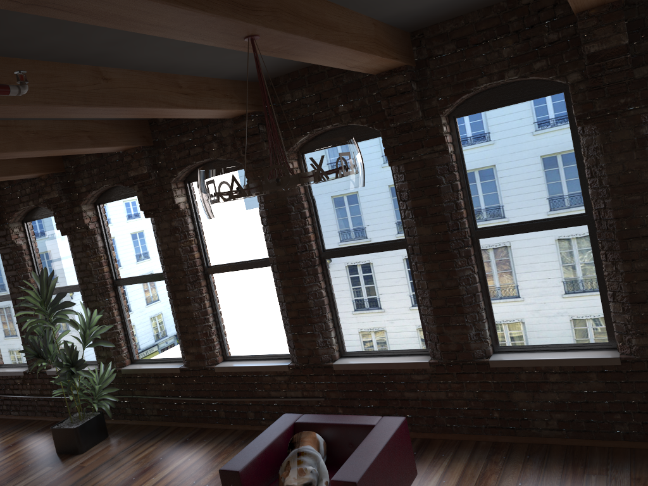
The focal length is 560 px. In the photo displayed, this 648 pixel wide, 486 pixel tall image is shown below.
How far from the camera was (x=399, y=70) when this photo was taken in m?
4.32

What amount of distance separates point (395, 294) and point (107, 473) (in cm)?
337

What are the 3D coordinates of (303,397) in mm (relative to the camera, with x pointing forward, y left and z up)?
(5508, 202, -1769)

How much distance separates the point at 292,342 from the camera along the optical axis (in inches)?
216

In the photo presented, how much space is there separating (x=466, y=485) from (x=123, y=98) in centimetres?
364

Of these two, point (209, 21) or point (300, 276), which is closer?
point (209, 21)

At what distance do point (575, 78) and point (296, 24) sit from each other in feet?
7.13

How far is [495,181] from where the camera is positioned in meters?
4.51

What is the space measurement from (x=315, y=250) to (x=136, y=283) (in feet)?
8.35

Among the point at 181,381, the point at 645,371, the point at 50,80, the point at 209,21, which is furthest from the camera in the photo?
the point at 181,381

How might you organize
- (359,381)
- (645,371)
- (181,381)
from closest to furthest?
(645,371)
(359,381)
(181,381)

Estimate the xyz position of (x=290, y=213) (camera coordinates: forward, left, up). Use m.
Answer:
(5.26, 0.32, 0.03)

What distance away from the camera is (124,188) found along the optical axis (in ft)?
21.2

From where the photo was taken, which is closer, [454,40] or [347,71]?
[454,40]

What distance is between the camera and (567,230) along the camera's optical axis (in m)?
4.29

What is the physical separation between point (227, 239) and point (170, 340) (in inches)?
60.4

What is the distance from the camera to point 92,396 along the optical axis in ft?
23.1

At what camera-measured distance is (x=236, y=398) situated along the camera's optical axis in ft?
19.3

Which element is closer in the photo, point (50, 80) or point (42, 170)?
point (50, 80)

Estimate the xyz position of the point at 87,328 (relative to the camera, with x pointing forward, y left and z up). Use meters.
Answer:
(6.31, 2.67, -1.26)

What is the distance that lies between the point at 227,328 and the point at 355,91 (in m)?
2.95

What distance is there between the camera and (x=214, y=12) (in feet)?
7.48

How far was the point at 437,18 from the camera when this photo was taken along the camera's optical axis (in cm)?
416
